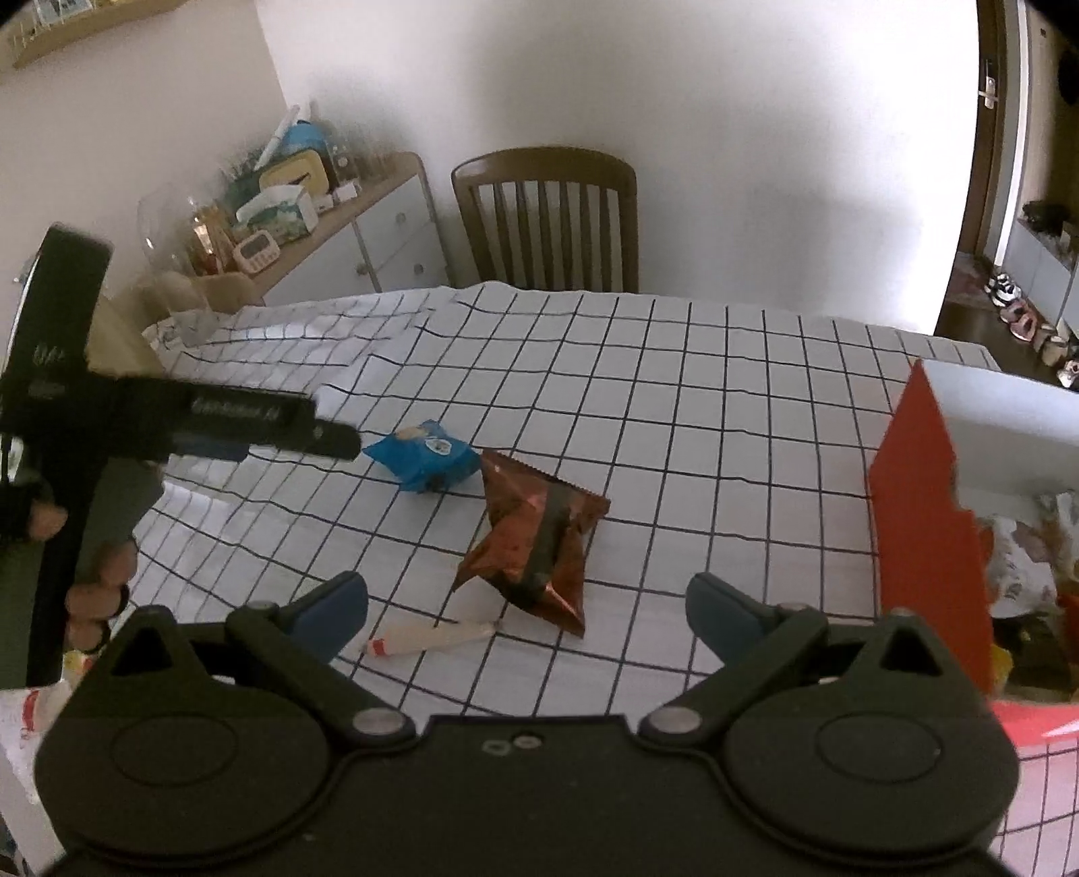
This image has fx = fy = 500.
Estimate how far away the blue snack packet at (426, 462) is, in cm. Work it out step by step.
Physical span ≈ 5.3 cm
Endpoints: (407, 428), (442, 490)
Span in the image = √((442 - 407)² + (490 - 428)²) = 71 px
Distance from the camera = focal length × physical span / span in the image = 500 × 5.3 / 71 = 37.3 cm
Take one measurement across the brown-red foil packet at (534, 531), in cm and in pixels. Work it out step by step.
Physical span ≈ 8.1 cm
Endpoints: (518, 608), (547, 473)
Span in the image = √((547 - 518)² + (608 - 473)²) = 138 px
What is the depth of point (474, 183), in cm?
100.0
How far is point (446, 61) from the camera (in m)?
0.823
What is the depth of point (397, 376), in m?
0.472
